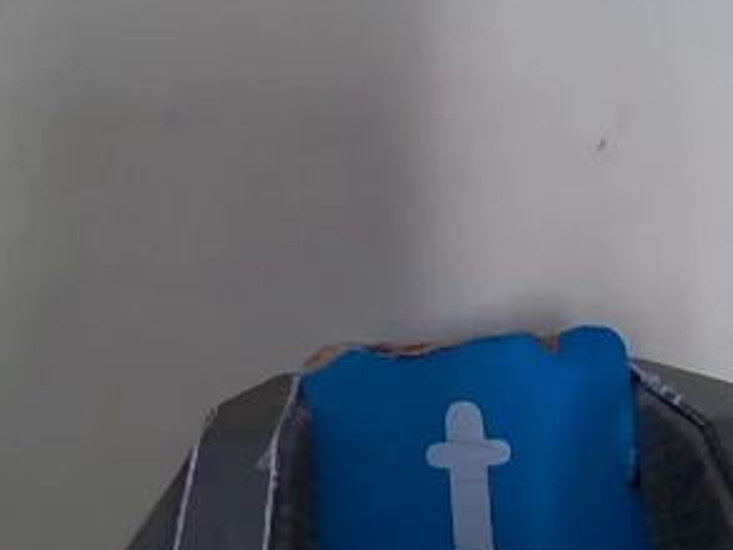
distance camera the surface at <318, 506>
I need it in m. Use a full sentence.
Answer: In this image, the depth of the surface at <318, 506> is roughly 0.090 m.
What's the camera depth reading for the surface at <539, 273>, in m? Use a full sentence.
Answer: The camera is separated from the surface at <539, 273> by 0.107 m.
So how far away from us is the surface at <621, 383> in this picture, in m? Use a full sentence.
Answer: The distance from the camera to the surface at <621, 383> is 0.092 m.
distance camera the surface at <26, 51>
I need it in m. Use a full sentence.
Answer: The depth of the surface at <26, 51> is 0.116 m.
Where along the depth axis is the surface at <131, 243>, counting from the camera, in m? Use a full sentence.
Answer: The depth of the surface at <131, 243> is 0.109 m.
